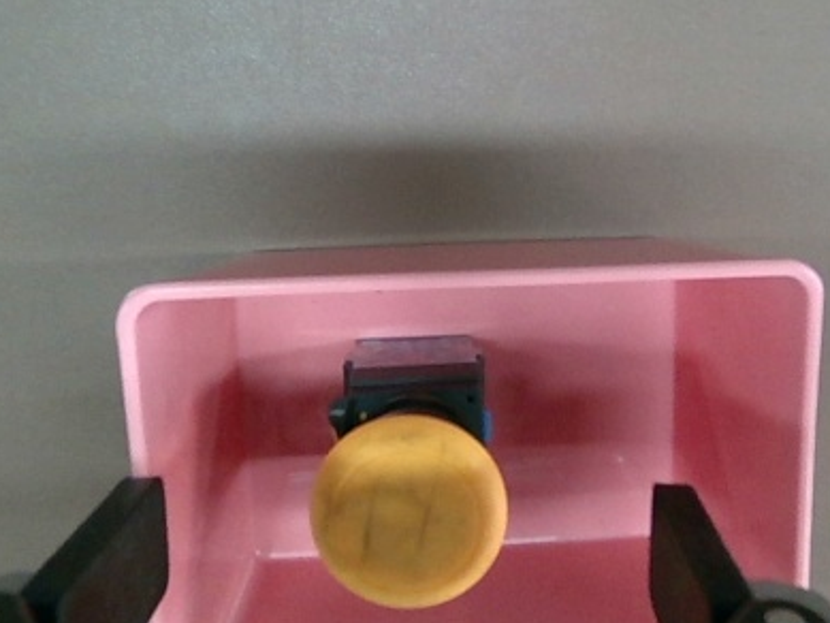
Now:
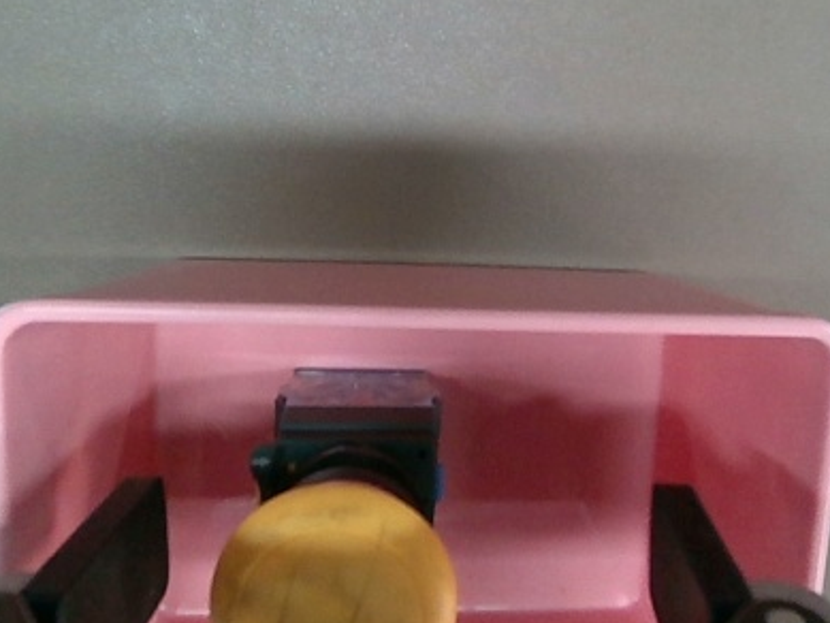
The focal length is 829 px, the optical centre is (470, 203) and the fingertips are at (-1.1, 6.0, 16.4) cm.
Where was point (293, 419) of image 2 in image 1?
[360, 377]
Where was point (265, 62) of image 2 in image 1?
[313, 79]
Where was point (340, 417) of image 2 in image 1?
[399, 373]
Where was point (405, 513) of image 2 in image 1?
[461, 435]
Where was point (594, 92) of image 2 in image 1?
[598, 84]
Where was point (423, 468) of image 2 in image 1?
[472, 409]
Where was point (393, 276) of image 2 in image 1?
[436, 252]
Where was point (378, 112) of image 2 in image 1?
[412, 114]
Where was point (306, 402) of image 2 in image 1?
[369, 364]
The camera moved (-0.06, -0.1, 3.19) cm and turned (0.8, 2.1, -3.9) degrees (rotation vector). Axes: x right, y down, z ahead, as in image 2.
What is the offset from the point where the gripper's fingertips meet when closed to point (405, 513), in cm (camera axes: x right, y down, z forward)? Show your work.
In image 1: (461, 435)
Lens distortion: small
With the camera's turn undone = (461, 435) rotated by (-0.8, -2.1, 3.9) degrees = (414, 446)
Disparity in y = 446 − 513 = -67 px
Pixels from centre = 446 − 203 = 243 px
Depth = (focal length × move down − pixels from centre × move ahead) ÷ disparity = (829 × (-0.1) − 243 × 3.19) ÷ (-67) = (-82.9 − 775.17) ÷ (-67) = -858.07 ÷ (-67) = 12.8 cm
Right of the camera = (x − centre x) × depth ÷ focal length = (405 − 470) × 12.8 ÷ 829 = -1.0 cm
Down from the camera = (y − centre y) × depth ÷ focal length = (513 − 203) × 12.8 ÷ 829 = 4.8 cm
Offset = (right, down, depth) − fingertips = (-1.0, 4.8, 12.8) − (-1.1, 6.0, 16.4) = (0.1, -1.2, -3.6) cm
Between the fingers? maybe
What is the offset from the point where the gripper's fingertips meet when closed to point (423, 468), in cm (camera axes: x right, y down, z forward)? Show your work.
In image 1: (472, 409)
Lens distortion: small
With the camera's turn undone = (472, 409) rotated by (-0.8, -2.1, 3.9) degrees = (427, 420)
Disparity in y = 420 − 468 = -48 px
Pixels from centre = 420 − 203 = 217 px
Depth = (focal length × move down − pixels from centre × move ahead) ÷ disparity = (829 × (-0.1) − 217 × 3.19) ÷ (-48) = (-82.9 − 692.23) ÷ (-48) = -775.13 ÷ (-48) = 16.1 cm
Right of the camera = (x − centre x) × depth ÷ focal length = (423 − 470) × 16.1 ÷ 829 = -0.9 cm
Down from the camera = (y − centre y) × depth ÷ focal length = (468 − 203) × 16.1 ÷ 829 = 5.1 cm
Offset = (right, down, depth) − fingertips = (-0.9, 5.1, 16.1) − (-1.1, 6.0, 16.4) = (0.2, -0.9, -0.3) cm
Between the fingers? yes
